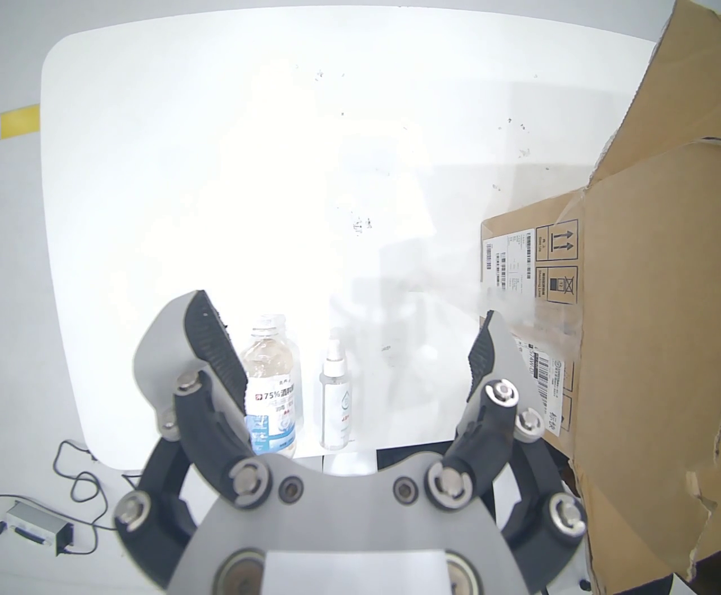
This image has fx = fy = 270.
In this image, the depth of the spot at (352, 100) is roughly 33.1 cm.
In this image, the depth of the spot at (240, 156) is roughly 32.8 cm.
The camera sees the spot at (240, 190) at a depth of 33.2 cm.
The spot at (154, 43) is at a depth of 30.6 cm.
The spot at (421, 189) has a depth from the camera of 34.9 cm.
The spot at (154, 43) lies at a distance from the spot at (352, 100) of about 26.2 cm.
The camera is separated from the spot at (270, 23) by 31.5 cm.
